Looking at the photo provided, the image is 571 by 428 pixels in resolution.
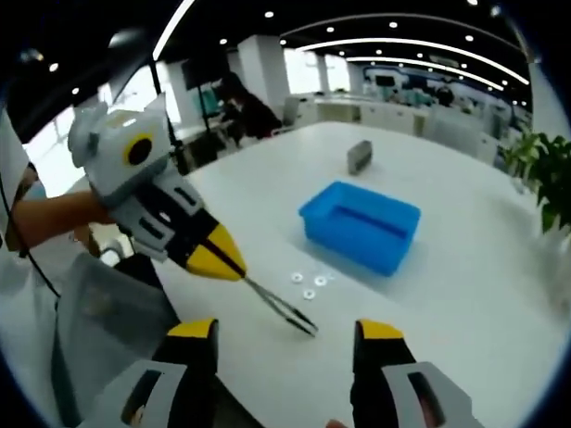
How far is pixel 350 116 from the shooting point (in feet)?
10.92

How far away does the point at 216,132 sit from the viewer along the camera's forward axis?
2029 millimetres

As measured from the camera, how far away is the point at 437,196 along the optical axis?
0.37m

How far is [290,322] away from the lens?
0.19 m

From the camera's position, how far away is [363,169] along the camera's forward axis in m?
0.51

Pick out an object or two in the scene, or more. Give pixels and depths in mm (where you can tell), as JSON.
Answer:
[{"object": "tweezers", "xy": [280, 307]}, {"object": "washers", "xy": [309, 295], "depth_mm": 237}]

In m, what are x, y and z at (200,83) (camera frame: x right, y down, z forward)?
(-0.726, -1.143, 1.312)

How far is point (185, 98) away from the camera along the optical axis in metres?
3.21

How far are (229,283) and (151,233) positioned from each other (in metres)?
0.16

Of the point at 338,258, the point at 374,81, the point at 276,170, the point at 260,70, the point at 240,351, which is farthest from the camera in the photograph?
the point at 374,81

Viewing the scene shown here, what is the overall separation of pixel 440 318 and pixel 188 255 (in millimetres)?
296

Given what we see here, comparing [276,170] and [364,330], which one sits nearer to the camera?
[364,330]

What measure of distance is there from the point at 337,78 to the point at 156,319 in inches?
255.46

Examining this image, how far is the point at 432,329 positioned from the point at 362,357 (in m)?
0.20

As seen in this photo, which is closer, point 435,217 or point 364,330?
point 364,330

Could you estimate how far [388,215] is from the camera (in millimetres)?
308

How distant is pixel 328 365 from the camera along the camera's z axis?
15.9 cm

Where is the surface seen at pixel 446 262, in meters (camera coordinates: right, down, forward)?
(0.260, 0.074, 0.231)
